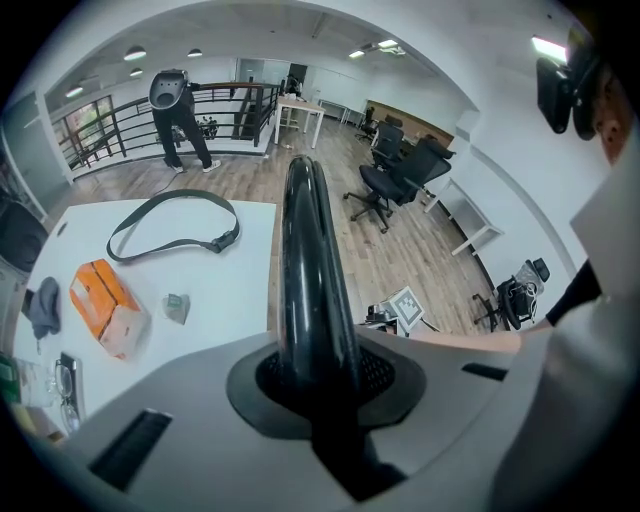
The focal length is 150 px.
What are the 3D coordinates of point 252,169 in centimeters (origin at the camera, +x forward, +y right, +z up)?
(170.5, -87.4, 106.8)

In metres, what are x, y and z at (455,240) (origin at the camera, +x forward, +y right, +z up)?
(2.177, 2.430, 0.211)

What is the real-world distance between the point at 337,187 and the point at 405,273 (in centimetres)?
136.9

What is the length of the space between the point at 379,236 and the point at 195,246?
1628mm

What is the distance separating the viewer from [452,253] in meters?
1.854

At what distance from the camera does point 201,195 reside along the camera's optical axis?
29.4 centimetres

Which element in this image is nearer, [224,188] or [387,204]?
[224,188]

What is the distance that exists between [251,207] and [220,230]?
93mm

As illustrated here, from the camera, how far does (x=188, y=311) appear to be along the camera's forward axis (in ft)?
0.642

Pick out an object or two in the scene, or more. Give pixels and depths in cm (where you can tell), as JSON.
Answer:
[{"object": "little packet", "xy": [178, 307]}, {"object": "white bench", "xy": [231, 291], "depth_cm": 23.7}, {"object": "black strap", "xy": [170, 214]}, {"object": "orange box", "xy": [108, 307]}, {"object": "grey cloth", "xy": [43, 305]}]

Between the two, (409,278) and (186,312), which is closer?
(186,312)

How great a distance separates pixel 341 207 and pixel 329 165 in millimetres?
1090

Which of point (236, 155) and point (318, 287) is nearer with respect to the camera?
point (318, 287)

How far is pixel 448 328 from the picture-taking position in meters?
1.152

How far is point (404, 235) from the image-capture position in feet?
5.739

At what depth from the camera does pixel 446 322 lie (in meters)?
1.188

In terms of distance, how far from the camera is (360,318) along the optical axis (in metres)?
1.042

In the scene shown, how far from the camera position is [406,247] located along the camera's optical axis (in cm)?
163.3
